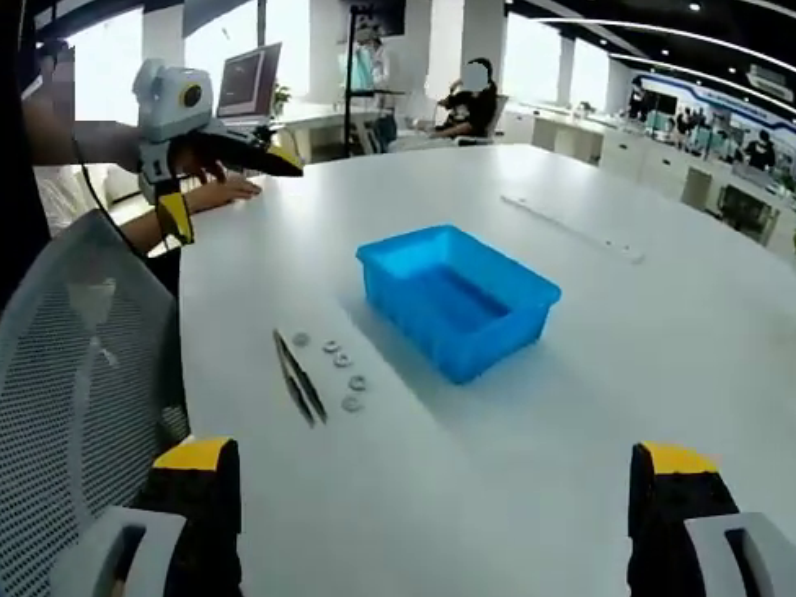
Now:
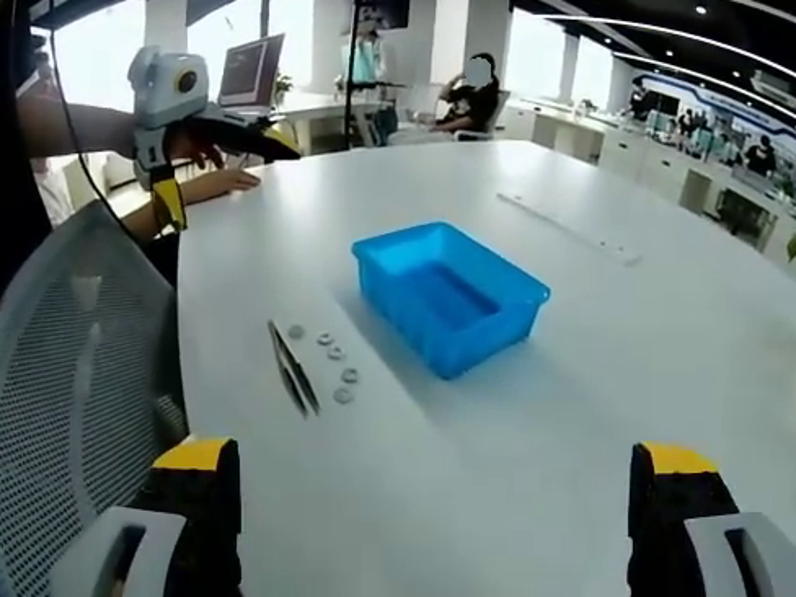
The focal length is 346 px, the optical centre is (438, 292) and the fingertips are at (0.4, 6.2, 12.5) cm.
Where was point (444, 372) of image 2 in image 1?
[456, 377]
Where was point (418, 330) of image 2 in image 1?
[426, 334]
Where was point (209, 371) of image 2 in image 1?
[212, 377]
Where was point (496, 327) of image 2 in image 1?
[507, 329]
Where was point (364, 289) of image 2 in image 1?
[369, 294]
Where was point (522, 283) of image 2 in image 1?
[533, 284]
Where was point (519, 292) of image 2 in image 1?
[530, 294]
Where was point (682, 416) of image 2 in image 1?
[690, 413]
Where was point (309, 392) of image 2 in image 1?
[316, 401]
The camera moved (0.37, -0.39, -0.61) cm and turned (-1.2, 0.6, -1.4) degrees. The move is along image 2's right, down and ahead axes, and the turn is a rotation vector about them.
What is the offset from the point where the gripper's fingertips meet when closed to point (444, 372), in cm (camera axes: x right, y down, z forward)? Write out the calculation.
Same point in image 1: (456, 377)
Lens distortion: small
Without the rotation = (456, 377) rotated by (1.2, -0.6, 1.4) degrees = (450, 370)
Parallax in x = 450 − 444 = 6 px, too small to triangulate
Estimated depth ≈ 27.0 cm
Right of the camera ≈ 0.4 cm
Down from the camera ≈ 6.4 cm
From the fingertips = (right, down, depth) − fingertips = (0.4, 6.4, 27.0) − (0.4, 6.2, 12.5) = (0.0, 0.2, 14.5) cm
Would closing now pinch that exact spot? no
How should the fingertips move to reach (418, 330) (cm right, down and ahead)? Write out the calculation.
Same point in image 1: (426, 334)
Lens distortion: small
Without the rotation = (426, 334) rotated by (1.2, -0.6, 1.4) degrees = (421, 326)
Parallax in y = 326 − 330 = -4 px, too small to triangulate
Estimated depth ≈ 28.3 cm
Right of the camera = (x − centre x) × depth / focal length = (418 − 438) × 28.3 / 346 = -1.6 cm
Down from the camera = (y − centre y) × depth / focal length = (330 − 292) × 28.3 / 346 = 3.1 cm
From the fingertips = (right, down, depth) − fingertips = (-1.6, 3.1, 28.3) − (0.4, 6.2, 12.5) = (-2.0, -3.1, 15.8) cm
Would closing now pinch that exact spot? no
